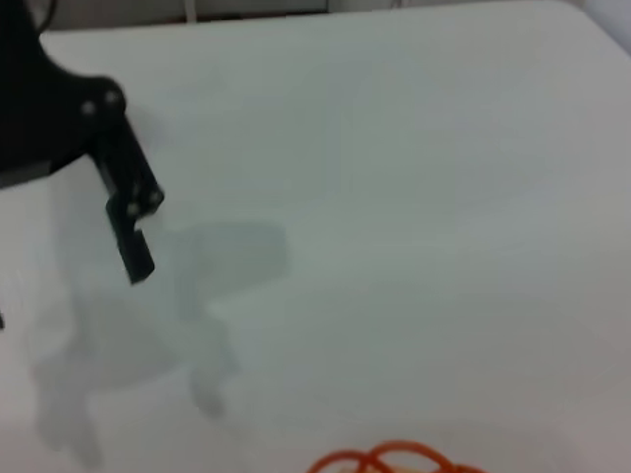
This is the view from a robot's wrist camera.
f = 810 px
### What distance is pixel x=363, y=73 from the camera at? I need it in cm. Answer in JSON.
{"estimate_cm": 65.4}

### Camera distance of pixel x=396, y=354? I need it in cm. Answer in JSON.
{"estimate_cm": 43.0}

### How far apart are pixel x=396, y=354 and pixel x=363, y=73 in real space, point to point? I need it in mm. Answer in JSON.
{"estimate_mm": 296}

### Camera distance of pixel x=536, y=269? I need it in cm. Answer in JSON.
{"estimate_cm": 48.9}

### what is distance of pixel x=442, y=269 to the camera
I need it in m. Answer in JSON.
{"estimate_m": 0.483}

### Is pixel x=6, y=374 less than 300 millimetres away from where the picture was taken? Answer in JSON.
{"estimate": false}

